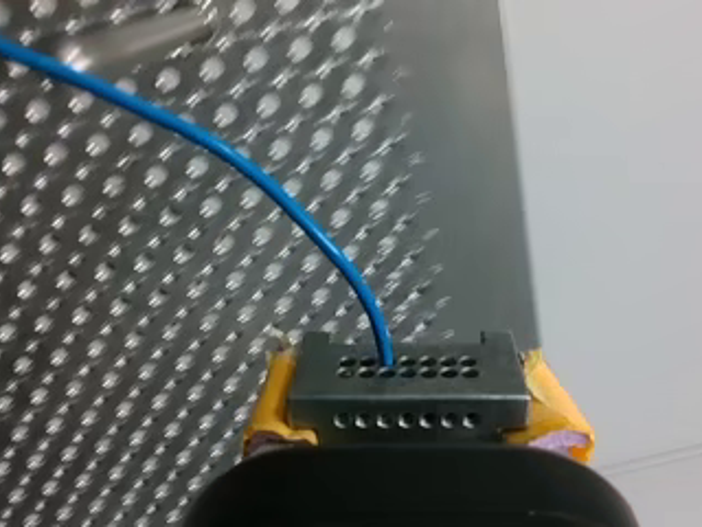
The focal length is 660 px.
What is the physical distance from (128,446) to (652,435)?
1.043m

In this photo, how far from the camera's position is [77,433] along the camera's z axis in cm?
38.1

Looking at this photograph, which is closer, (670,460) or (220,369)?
(220,369)

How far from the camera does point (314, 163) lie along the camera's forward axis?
321mm

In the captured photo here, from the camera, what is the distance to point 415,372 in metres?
0.114

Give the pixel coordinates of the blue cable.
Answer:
(257, 172)

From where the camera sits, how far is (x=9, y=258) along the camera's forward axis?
339 millimetres

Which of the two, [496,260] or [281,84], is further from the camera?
[496,260]

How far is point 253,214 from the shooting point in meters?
0.331

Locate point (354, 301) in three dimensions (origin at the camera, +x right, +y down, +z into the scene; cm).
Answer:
(0.2, 2.0, 35.1)

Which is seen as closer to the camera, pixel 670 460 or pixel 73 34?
pixel 73 34

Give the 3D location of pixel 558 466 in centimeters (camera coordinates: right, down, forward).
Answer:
(2.6, 2.5, 8.1)

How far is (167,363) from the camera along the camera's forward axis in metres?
0.364

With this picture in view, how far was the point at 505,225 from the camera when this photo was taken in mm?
335

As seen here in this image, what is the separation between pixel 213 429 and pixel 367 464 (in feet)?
1.041

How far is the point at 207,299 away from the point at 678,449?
3.661ft

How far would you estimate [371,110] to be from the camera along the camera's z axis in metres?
0.311
